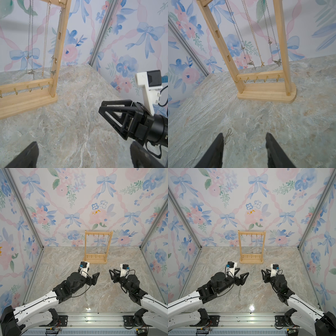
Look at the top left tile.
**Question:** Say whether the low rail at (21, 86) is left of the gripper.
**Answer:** yes

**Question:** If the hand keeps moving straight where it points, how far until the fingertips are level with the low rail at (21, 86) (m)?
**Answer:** 0.266 meters more.

